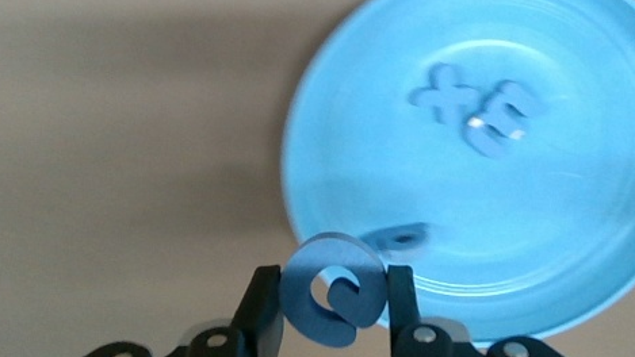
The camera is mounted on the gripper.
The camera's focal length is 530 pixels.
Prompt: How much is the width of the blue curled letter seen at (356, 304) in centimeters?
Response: 3.2

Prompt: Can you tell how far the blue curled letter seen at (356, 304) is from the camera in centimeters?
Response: 15.2

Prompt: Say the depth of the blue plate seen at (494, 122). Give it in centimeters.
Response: 26.1

